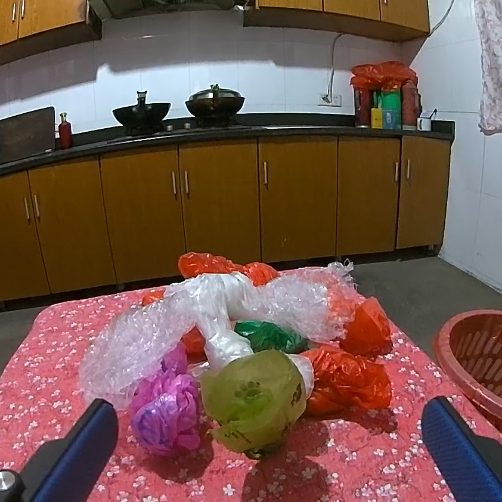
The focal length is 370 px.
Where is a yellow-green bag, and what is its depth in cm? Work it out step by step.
Location: (254, 398)
Edge pixels: (211, 421), (307, 388)
Size in the image = √((307 − 211)² + (421 − 388)²) = 102 px
Physical size ≈ 6.8 cm
Depth = focal length × physical size / size in the image = 370 × 6.8 / 102 = 24.7 cm
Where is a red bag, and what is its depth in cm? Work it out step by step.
Location: (349, 380)
Edge pixels: (344, 350), (350, 410)
Size in the image = √((350 − 344)² + (410 − 350)²) = 60 px
Physical size ≈ 5.7 cm
Depth = focal length × physical size / size in the image = 370 × 5.7 / 60 = 35.1 cm
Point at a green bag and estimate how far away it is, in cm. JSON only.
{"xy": [272, 337], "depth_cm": 38.1}
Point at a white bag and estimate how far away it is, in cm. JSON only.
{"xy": [224, 324], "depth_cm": 36.0}
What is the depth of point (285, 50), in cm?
193.0
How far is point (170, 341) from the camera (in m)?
0.308
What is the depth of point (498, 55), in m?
1.252
